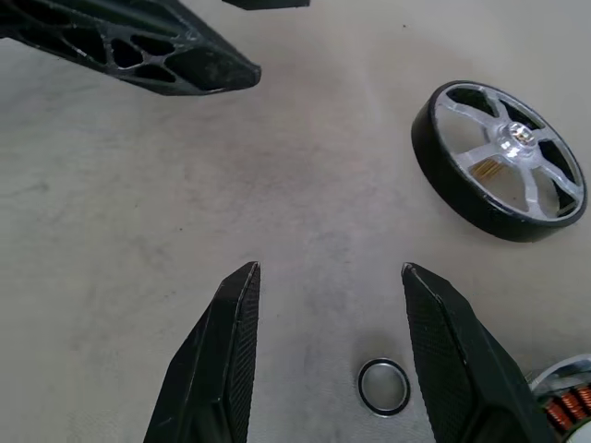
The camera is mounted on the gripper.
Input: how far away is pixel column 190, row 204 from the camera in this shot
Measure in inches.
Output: ~6.3 in
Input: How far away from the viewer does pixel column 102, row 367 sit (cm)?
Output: ~12.0 cm
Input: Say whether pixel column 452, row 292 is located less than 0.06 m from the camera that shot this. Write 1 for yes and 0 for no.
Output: 0
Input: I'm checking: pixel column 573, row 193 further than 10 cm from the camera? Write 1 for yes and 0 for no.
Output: 1
